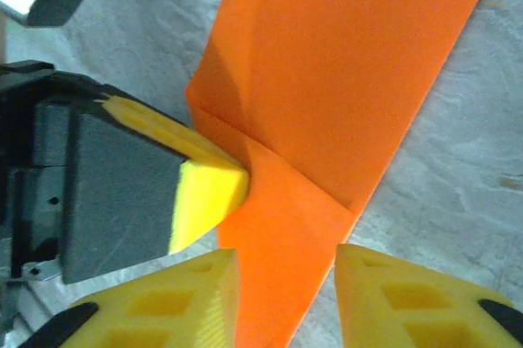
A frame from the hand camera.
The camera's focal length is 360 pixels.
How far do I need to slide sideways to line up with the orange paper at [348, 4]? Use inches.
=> 0.9 inches right
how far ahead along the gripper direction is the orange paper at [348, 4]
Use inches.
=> 2.5 inches
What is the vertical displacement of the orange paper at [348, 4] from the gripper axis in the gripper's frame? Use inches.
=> 2.3 inches up
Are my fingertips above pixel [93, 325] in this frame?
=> yes
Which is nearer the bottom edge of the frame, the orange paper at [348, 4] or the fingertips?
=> the fingertips
